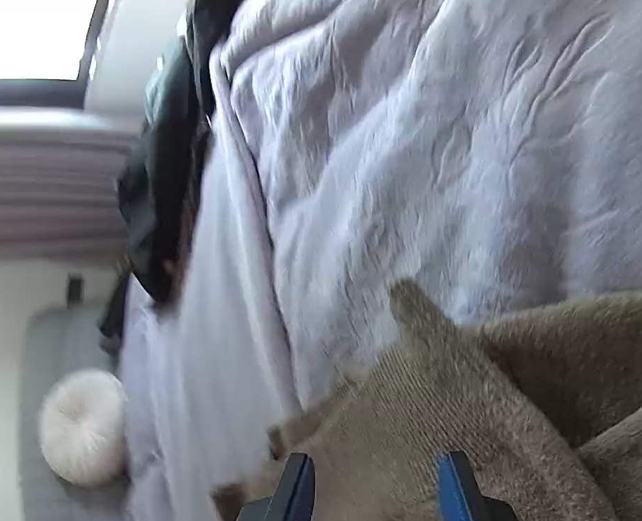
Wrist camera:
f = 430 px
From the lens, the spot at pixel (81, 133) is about 1529 millimetres away.
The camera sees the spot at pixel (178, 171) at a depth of 586 millimetres.
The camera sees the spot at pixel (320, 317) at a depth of 282 millimetres.
